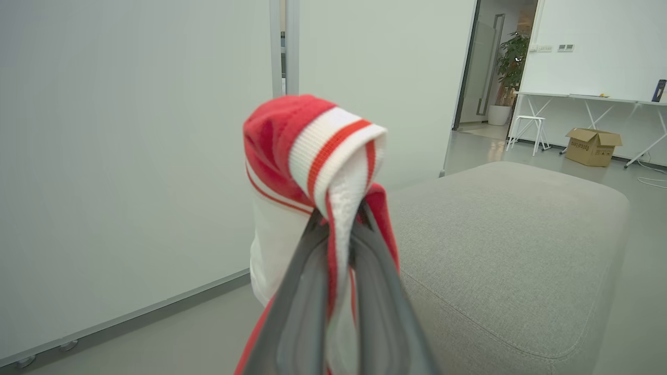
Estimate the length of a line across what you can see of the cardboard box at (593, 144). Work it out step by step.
True size ≈ 36.2 cm
Edge pixels: (592, 166), (594, 129)
Apparent size = sqrt((594 - 592)^2 + (166 - 129)^2) = 37 px
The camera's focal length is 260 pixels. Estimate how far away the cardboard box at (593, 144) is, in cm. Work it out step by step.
Depth = focal length * true size / apparent size = 260 * 36.2 / 37 = 254.4 cm
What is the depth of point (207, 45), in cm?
59.9
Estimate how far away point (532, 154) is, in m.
2.913
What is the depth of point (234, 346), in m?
0.664
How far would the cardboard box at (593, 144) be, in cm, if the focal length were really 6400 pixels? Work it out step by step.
Depth = focal length * true size / apparent size = 6400 * 36.2 / 37 = 6261.6 cm
